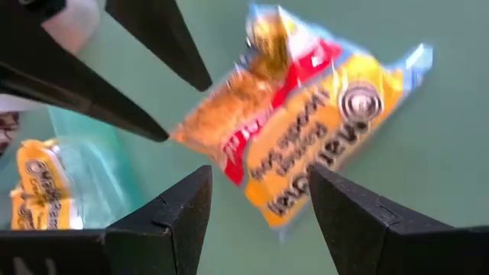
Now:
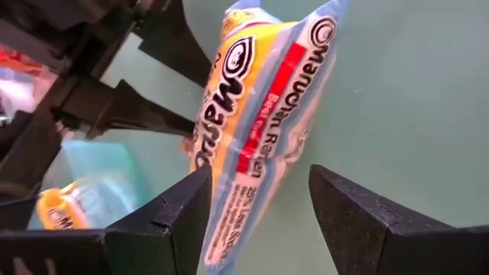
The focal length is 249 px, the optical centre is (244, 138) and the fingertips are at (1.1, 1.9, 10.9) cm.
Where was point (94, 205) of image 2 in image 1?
[74, 164]
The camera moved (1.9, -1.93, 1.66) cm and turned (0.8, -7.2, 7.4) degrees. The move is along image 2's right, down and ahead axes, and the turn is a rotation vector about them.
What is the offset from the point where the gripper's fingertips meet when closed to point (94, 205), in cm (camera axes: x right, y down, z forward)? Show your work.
In image 1: (74, 164)
Lens distortion: small
With the camera's turn undone = (74, 164) rotated by (-0.8, 7.2, -7.4) degrees = (121, 184)
Parallax in x = 121 − 94 = 27 px
Pixels from centre = 121 − 244 = -123 px
Depth = (focal length × move right − pixels from centre × move ahead) ÷ parallax = (249 × 1.9 − (-123) × 1.66) ÷ 27 = (473.1 − (-204.18)) ÷ 27 = 677.28 ÷ 27 = 25.1 cm
Right of the camera ≈ -15.3 cm
Down from the camera ≈ 6.9 cm
Offset = (right, down, depth) − fingertips = (-15.3, 6.9, 25.1) − (1.1, 1.9, 10.9) = (-16.4, 5.0, 14.2) cm
Between the fingers? no
